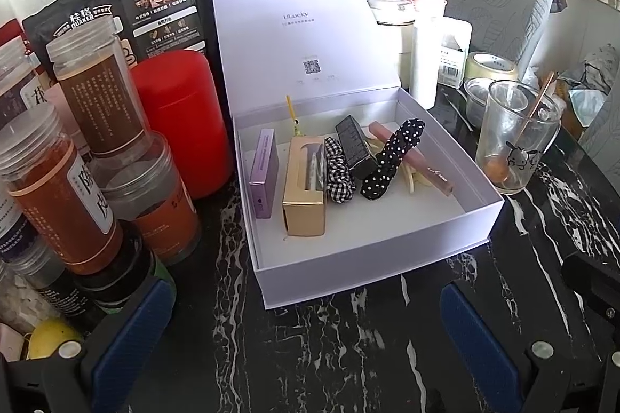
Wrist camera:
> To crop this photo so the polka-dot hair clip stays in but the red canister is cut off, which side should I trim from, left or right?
left
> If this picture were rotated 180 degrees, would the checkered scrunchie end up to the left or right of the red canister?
left
